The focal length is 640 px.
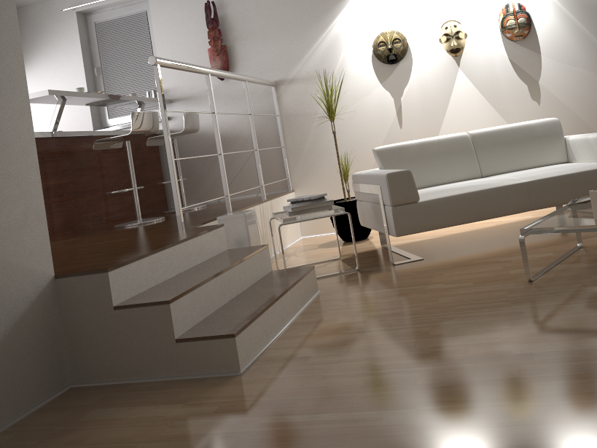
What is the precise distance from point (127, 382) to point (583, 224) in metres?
2.09

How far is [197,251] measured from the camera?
11.2 ft

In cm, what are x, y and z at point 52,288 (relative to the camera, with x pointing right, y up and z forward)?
(-100, -25, 268)

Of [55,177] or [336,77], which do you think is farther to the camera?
[336,77]

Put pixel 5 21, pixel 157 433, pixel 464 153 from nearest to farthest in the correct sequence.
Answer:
pixel 157 433, pixel 5 21, pixel 464 153

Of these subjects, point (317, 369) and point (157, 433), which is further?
point (317, 369)

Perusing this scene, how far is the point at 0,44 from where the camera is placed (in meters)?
2.47

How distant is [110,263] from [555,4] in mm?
4290

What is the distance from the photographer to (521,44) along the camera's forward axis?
17.3 ft

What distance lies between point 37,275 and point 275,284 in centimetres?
116

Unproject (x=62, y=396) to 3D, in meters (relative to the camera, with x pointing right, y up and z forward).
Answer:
(-0.92, -0.66, 2.63)

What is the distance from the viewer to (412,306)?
3.05m

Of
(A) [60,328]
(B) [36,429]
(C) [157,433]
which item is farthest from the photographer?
(A) [60,328]

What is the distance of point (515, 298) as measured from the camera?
288cm

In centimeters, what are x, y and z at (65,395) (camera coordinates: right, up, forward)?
(-91, -66, 264)

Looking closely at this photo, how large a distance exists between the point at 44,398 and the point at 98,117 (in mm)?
4536

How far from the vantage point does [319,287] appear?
3.80m

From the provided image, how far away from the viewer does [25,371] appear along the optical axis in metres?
2.51

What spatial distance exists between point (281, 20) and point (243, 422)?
14.7 ft

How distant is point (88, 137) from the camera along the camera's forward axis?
516cm

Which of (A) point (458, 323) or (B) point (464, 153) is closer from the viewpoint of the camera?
(A) point (458, 323)

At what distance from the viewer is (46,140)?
183 inches

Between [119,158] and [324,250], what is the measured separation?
1983 mm
